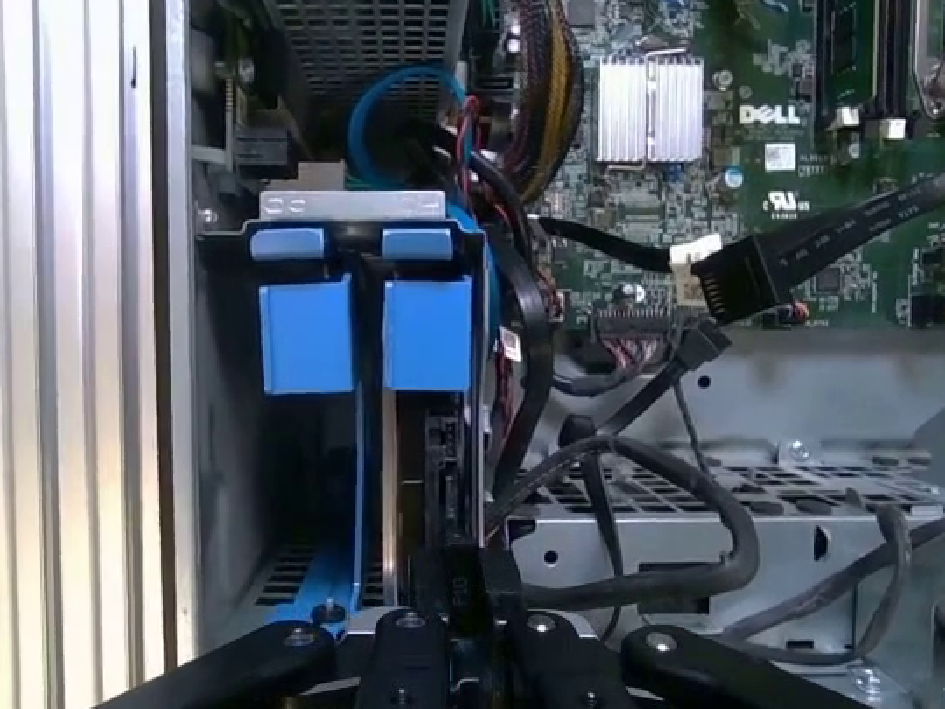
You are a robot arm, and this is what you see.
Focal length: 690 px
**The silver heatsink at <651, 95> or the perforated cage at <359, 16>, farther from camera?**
the silver heatsink

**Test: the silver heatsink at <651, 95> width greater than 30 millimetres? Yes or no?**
yes

